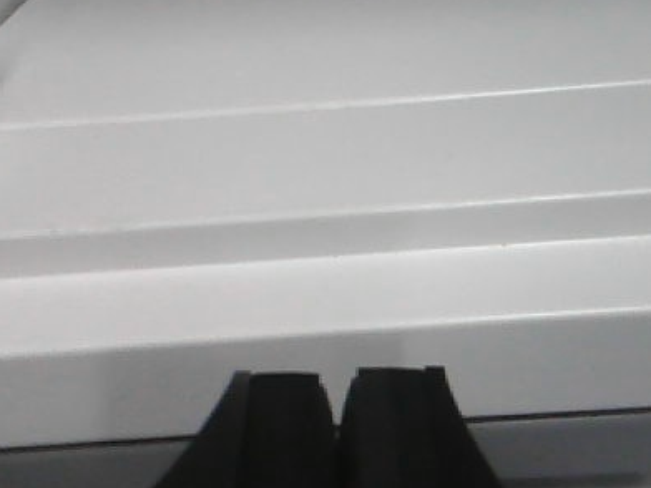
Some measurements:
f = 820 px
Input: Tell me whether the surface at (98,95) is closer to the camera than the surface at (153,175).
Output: No.
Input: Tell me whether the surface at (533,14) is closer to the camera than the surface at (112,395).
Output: No.
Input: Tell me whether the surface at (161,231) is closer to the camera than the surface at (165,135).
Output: Yes.
